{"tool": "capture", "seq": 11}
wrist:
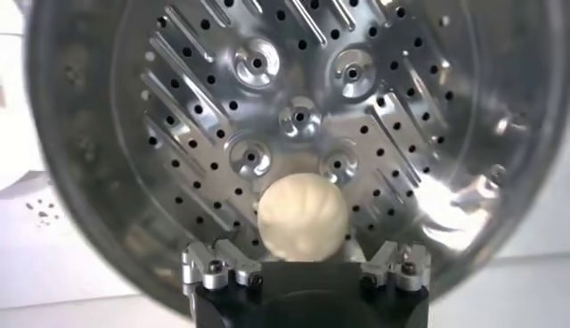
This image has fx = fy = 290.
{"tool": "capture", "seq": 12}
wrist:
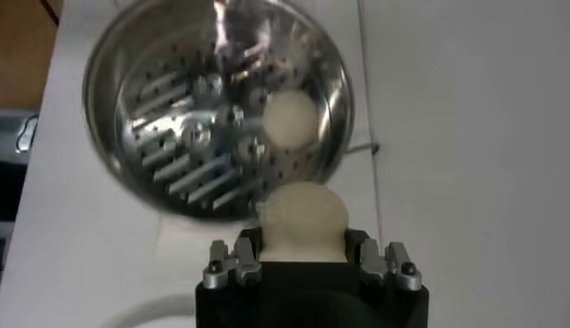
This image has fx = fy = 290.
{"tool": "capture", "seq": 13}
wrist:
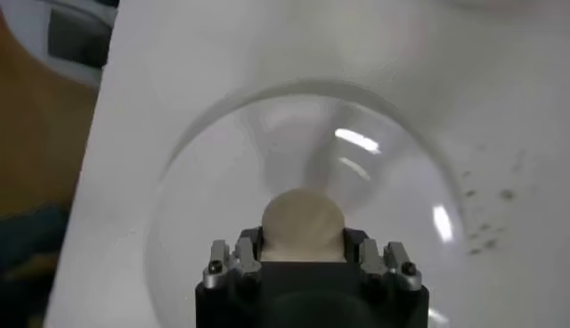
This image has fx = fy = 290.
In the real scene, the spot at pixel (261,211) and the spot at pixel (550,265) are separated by 30.3 cm, point to point.
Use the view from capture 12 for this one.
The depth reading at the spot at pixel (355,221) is 57.5 cm.
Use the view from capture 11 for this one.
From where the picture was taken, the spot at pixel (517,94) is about 19.2 cm away.
